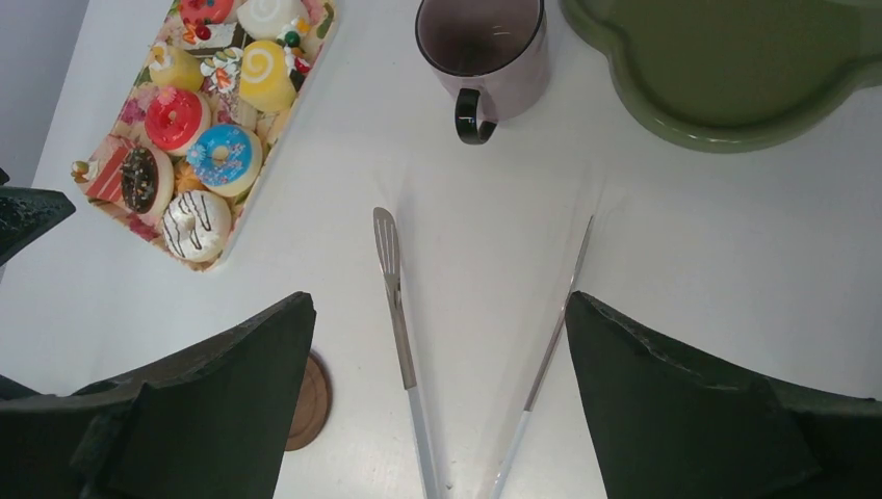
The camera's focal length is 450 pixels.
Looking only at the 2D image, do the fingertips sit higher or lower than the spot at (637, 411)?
higher
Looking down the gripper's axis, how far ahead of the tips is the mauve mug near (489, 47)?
about 28 centimeters
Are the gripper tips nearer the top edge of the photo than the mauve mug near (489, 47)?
no
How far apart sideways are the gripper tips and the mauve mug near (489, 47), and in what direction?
4 centimeters right
